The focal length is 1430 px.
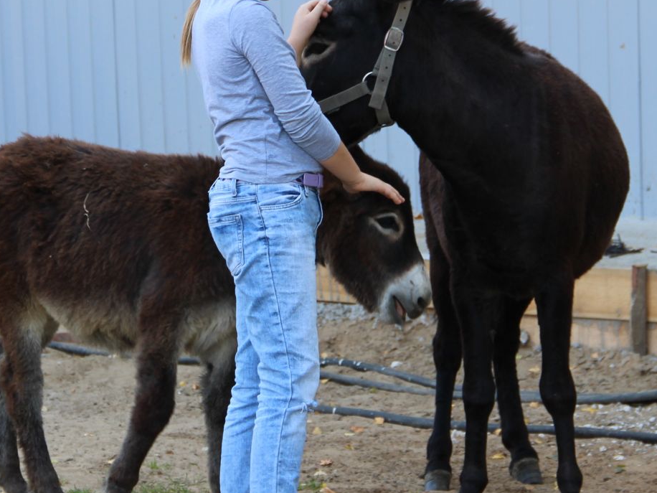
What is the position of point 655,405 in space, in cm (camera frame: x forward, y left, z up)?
(677, -153, -74)

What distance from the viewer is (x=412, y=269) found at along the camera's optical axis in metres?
5.17

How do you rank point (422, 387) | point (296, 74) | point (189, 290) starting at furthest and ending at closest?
1. point (422, 387)
2. point (189, 290)
3. point (296, 74)

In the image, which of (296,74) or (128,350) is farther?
(128,350)

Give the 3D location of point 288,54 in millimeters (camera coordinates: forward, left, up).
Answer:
(4085, 114, 549)

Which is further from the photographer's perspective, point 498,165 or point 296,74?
point 498,165

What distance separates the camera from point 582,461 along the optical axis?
6131 millimetres

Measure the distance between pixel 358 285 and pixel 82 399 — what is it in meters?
2.51

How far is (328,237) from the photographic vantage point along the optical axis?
5.27 meters

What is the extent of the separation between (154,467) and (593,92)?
235 centimetres

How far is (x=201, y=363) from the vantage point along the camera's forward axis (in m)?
5.32

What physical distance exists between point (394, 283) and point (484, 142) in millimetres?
617

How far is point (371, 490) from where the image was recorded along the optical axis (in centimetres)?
573

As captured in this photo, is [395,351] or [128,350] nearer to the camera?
[128,350]

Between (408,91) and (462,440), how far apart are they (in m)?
2.32

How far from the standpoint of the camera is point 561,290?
507 centimetres

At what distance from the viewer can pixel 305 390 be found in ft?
14.0

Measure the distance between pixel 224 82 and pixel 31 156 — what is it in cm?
149

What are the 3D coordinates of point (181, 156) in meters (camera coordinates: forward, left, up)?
(5.42, 0.56, 0.34)

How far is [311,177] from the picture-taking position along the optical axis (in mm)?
4262

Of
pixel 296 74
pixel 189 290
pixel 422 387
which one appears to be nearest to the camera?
pixel 296 74

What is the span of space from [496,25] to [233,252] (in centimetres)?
146

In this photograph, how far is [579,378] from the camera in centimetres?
717
